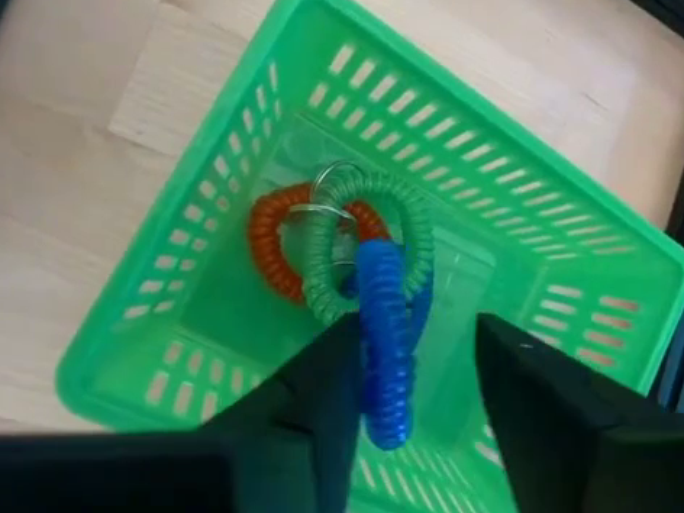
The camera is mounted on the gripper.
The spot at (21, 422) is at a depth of 0.15 meters.
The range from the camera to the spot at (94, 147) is 0.16 meters.
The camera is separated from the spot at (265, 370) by 0.17 meters.
